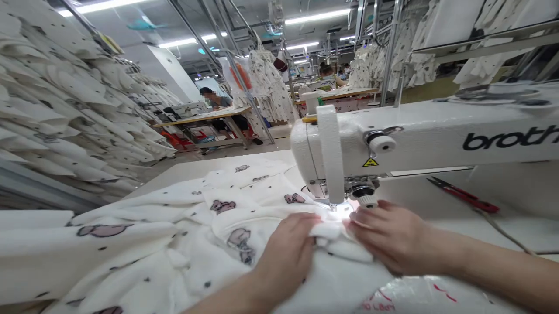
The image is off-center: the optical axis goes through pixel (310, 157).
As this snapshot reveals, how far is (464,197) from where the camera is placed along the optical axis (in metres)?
0.240

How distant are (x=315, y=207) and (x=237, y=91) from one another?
210.6 centimetres

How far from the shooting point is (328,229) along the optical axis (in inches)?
7.20

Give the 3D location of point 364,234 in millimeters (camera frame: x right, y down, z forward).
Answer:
(67, 126, 172)

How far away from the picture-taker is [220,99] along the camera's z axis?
80.40 inches

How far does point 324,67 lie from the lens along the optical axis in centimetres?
183.5

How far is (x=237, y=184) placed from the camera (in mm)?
354

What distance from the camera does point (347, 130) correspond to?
0.375ft

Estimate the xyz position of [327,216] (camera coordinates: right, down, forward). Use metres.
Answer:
(0.031, 0.133, 0.235)

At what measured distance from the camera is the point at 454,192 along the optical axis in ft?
0.826

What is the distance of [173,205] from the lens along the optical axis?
29.9 cm

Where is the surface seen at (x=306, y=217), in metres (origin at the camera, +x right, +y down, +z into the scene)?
(-0.004, 0.117, 0.206)

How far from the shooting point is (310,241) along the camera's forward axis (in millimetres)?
181
